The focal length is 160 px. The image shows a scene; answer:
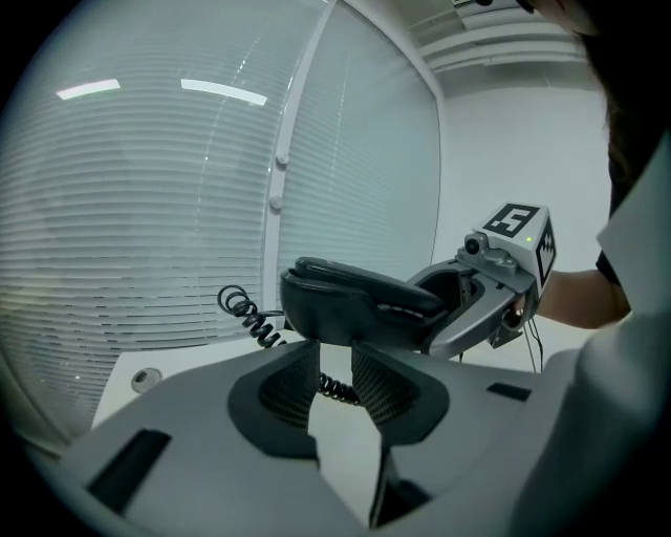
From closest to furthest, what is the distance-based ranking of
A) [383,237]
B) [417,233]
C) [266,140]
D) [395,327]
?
[395,327]
[266,140]
[383,237]
[417,233]

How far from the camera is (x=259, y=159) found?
0.315 m

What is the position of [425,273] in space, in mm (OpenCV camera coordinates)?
(108, 6, 177)

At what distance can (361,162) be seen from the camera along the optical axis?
50.2 cm

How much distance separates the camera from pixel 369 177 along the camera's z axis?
0.539m

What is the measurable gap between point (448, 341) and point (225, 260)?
0.406 metres

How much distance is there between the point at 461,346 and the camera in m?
0.089

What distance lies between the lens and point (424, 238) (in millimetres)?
881

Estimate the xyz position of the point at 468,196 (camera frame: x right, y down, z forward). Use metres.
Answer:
(0.949, -0.515, 0.889)

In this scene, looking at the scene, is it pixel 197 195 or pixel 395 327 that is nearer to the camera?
pixel 395 327

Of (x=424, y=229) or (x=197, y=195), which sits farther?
(x=424, y=229)

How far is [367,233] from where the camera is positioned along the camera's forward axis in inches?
22.99

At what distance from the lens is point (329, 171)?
439 millimetres

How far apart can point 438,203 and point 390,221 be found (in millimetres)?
625

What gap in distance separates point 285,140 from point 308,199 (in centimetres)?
17.4

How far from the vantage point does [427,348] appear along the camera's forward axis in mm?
92

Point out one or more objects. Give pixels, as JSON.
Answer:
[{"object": "coiled cord", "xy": [242, 315]}]

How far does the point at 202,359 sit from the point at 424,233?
1105 mm
